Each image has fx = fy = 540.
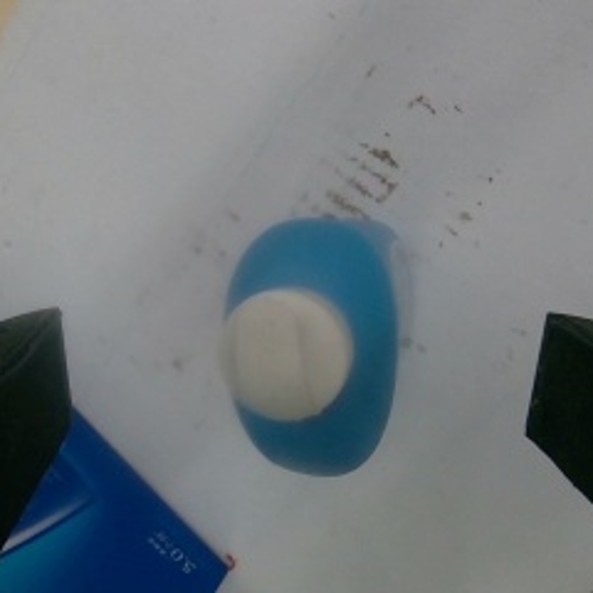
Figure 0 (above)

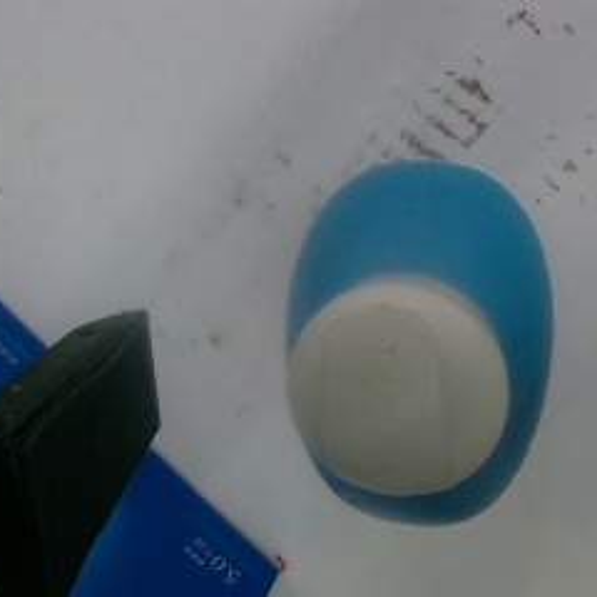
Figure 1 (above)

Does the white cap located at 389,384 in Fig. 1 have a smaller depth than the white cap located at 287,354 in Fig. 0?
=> Yes.
